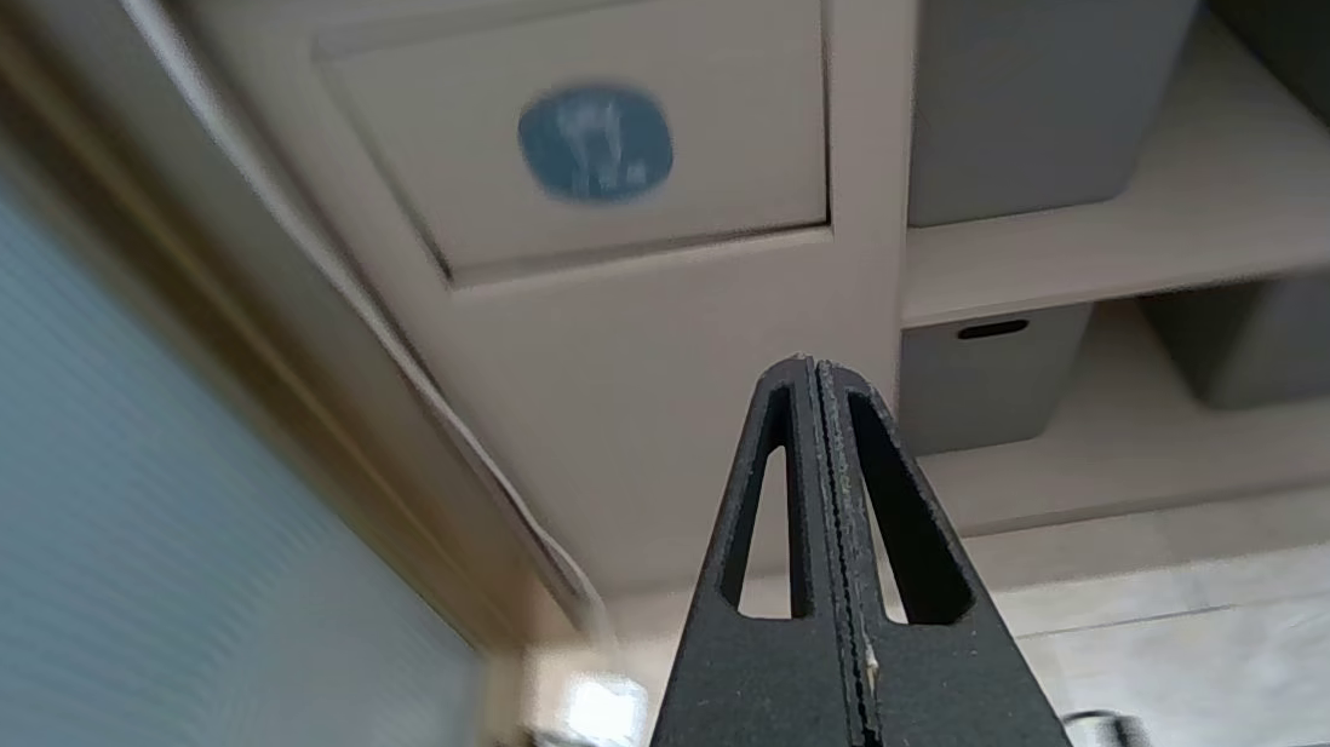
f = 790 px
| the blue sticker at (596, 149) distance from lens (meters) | 0.528 |
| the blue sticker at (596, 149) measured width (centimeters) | 9.7 |
